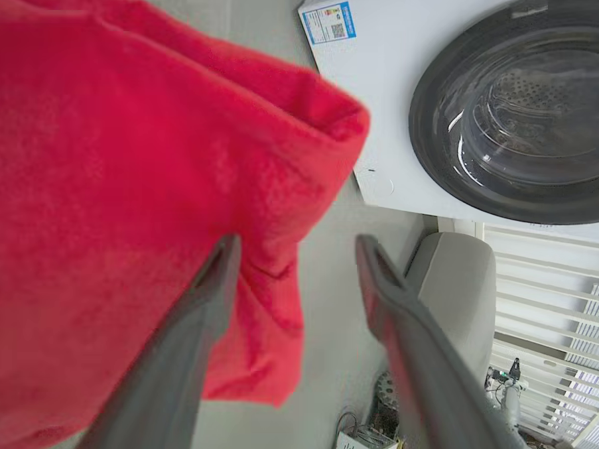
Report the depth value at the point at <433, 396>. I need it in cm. 6.1 centimeters
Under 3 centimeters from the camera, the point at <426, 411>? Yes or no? no
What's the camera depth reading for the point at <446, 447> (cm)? 5.4 centimeters
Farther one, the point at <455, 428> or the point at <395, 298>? the point at <395, 298>
